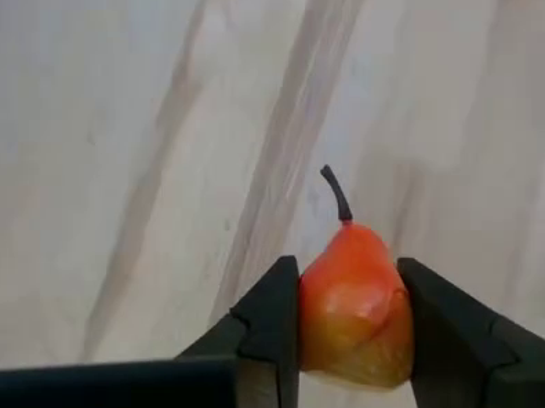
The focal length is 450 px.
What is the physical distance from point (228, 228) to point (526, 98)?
168 millimetres

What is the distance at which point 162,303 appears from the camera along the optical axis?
196 millimetres

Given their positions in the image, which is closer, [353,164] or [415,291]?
[415,291]

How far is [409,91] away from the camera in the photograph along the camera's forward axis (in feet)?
0.710

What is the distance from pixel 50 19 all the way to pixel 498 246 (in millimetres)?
234

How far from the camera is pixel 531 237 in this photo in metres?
0.217

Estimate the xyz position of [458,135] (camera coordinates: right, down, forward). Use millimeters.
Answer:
(94, -34, 217)

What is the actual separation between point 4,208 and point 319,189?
5.25 inches

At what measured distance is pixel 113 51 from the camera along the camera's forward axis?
0.202 meters

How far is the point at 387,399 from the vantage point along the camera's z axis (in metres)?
0.203

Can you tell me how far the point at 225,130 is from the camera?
0.672ft

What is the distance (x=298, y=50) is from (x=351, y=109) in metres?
0.038

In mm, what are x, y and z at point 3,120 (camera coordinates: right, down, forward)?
(-113, -35, 195)

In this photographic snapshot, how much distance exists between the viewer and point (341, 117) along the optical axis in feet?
0.694

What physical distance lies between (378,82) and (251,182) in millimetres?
80

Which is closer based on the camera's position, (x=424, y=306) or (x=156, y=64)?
(x=424, y=306)

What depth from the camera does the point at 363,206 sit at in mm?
209

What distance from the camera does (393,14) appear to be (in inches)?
8.62

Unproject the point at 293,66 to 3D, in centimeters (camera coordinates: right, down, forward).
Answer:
(1.0, -6.5, 21.1)

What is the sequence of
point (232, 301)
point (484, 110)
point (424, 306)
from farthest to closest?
point (484, 110)
point (232, 301)
point (424, 306)

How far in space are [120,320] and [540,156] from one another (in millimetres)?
218

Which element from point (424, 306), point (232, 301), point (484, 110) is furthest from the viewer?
point (484, 110)

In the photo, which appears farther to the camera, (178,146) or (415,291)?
(178,146)
